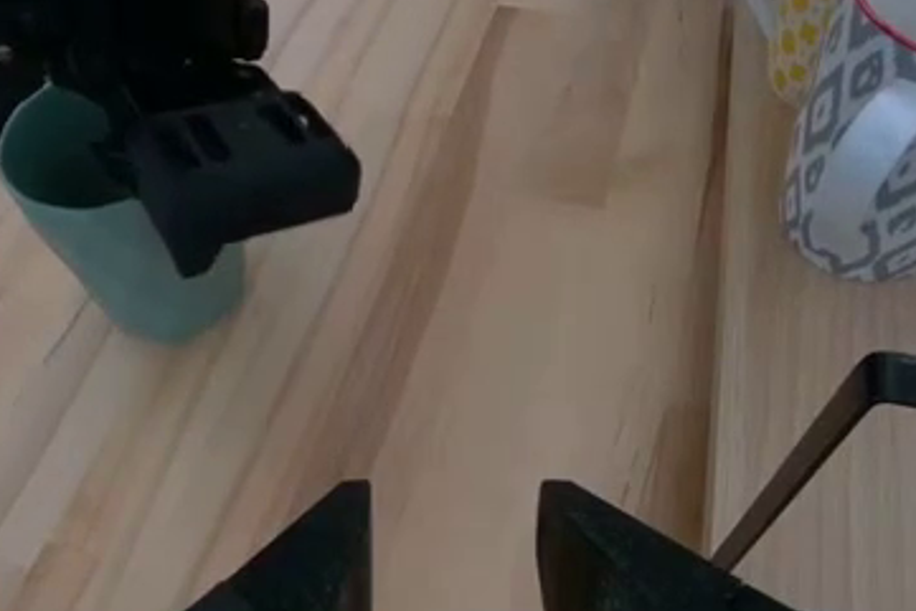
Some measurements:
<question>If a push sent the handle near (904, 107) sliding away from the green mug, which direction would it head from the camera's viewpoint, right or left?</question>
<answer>Right</answer>
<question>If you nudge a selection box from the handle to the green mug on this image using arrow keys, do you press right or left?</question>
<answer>Left</answer>
